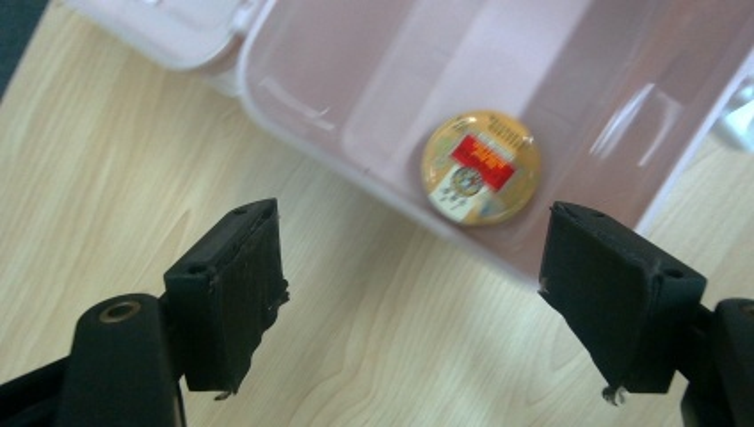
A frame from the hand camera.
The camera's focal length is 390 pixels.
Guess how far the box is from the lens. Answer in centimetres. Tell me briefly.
Roughly 24.4 cm from the viewpoint.

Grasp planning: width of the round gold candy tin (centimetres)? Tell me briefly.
About 7.2 cm, judging by the image.

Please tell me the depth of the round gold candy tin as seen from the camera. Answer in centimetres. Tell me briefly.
Around 23.9 cm.

